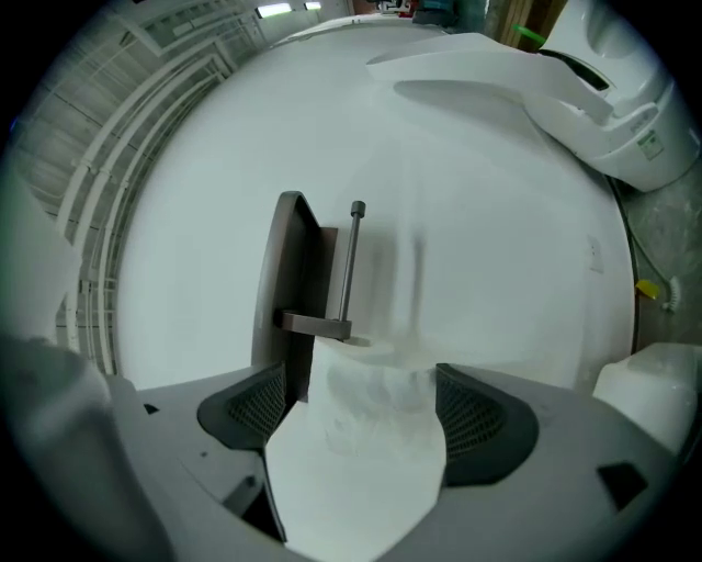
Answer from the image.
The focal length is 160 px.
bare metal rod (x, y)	[352, 263]
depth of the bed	Not in the image.
